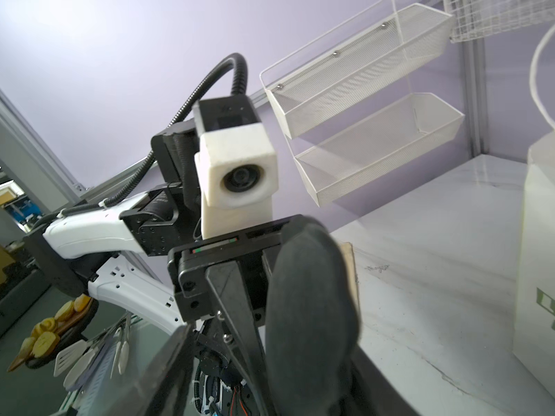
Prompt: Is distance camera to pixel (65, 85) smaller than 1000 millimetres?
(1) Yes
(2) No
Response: (1) Yes

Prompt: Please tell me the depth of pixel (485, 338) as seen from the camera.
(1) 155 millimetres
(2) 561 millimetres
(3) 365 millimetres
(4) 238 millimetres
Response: (3) 365 millimetres

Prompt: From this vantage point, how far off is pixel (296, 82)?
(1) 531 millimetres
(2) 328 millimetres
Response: (1) 531 millimetres

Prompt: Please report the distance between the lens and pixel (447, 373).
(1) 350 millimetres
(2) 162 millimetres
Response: (1) 350 millimetres

